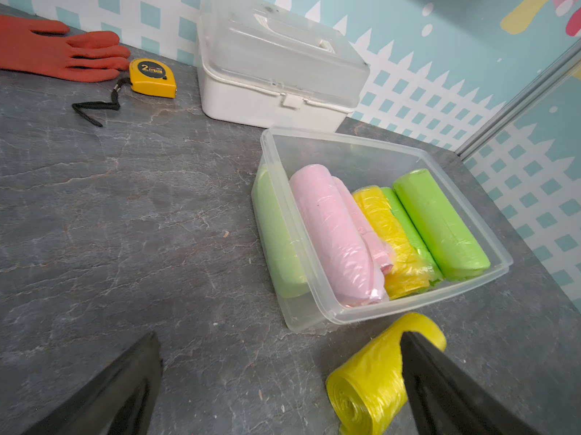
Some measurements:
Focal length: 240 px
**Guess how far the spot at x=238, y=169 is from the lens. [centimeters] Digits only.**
33.6

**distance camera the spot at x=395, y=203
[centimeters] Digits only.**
36.4

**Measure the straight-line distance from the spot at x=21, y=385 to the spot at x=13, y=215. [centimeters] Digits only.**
12.8

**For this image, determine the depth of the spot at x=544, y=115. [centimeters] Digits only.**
66.5

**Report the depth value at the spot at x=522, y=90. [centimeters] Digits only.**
68.1

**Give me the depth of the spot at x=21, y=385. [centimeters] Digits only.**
15.0

